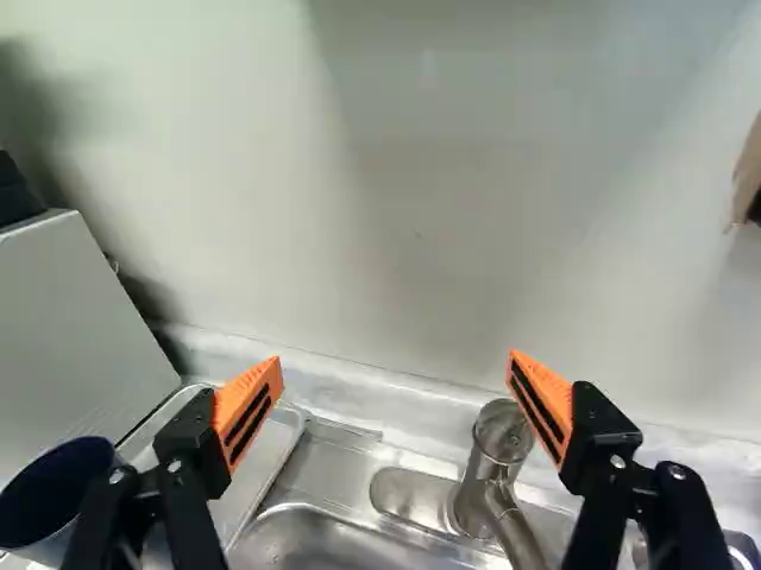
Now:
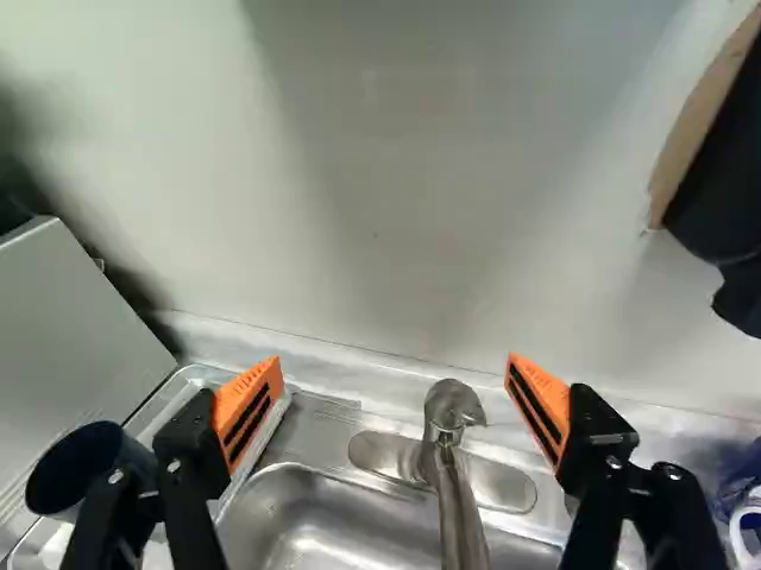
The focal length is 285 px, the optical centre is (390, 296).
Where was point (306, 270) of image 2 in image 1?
[334, 277]
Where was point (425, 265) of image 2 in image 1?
[470, 270]
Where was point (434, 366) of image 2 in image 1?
[474, 392]
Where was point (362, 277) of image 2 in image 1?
[396, 284]
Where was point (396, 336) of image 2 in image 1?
[428, 355]
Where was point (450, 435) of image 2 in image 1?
[505, 470]
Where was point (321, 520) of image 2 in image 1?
out of view
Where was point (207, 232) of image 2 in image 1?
[232, 234]
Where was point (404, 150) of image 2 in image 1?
[460, 137]
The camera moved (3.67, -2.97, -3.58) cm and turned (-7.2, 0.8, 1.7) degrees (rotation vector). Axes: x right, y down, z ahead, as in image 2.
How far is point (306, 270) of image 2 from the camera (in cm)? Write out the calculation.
In image 1: (334, 277)
Lens distortion: small
Corrected for the turn = (334, 277) rotated by (7.2, -0.8, -1.7) degrees = (328, 242)
Parallax in y = 242 - 270 = -28 px
Pixels from centre = 242 - 296 = -54 px
Depth = (focal length * move down - pixels from centre * move ahead) / parallax = (285 * (-2.97) - (-54) * (-3.58)) / (-28) = (-846.45 - 193.32) / (-28) = -1039.77 / (-28) = 37.1 cm
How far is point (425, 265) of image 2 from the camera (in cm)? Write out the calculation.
In image 1: (470, 270)
Lens distortion: small
Corrected for the turn = (470, 270) rotated by (7.2, -0.8, -1.7) degrees = (466, 231)
Parallax in x = 466 - 425 = 41 px
Pixels from centre = 466 - 390 = 76 px
Depth = (focal length * move right - pixels from centre * move ahead) / parallax = (285 * 3.67 - 76 * (-3.58)) / 41 = (1045.95 - (-272.08)) / 41 = 1318.03 / 41 = 32.1 cm
